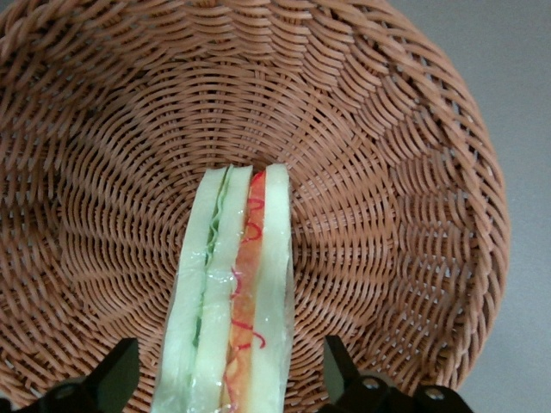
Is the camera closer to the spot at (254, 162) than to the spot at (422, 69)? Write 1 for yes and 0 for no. 0
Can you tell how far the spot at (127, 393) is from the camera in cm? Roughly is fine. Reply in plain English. 13 centimetres or so.
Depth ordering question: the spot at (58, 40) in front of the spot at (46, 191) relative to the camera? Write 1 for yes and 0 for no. 1
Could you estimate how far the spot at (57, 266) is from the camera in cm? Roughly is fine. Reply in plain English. About 22 centimetres from the camera.
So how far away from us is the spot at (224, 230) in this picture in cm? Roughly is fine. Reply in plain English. That's 16 centimetres.
